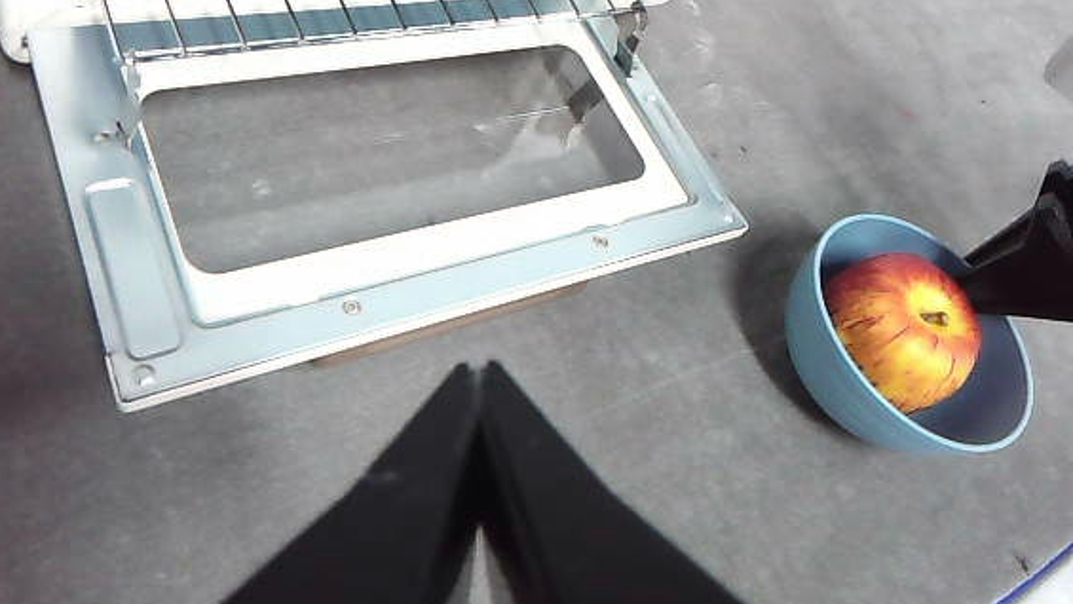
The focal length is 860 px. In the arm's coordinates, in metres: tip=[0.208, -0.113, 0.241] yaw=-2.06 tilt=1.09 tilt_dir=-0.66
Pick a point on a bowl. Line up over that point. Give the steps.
Bowl: pixel (827, 369)
Where the gripper would land: below the image
Error right in the image ≈ 0.229 m
Error up in the image ≈ 0.134 m
Image right, in the arm's axes = (cos(yaw), sin(yaw)) = (cos(-2.06), sin(-2.06)) = (-0.470, -0.883)
Image up, in the arm's axes = (-sin(yaw), cos(yaw)) = (0.883, -0.470)
Move = error right × image right + error up × image up = 0.229 × (-0.470, -0.883) + 0.134 × (0.883, -0.470) = (0.011, -0.265) m
Target = tip + move = (0.208, -0.113) + (0.011, -0.265) = (0.219, -0.378) m
Length of the move = √(0.011² + (-0.265)²) = 0.265 m
Lined up before the move (within 0.02 m)? 0.265 ≥ 0.02, so no
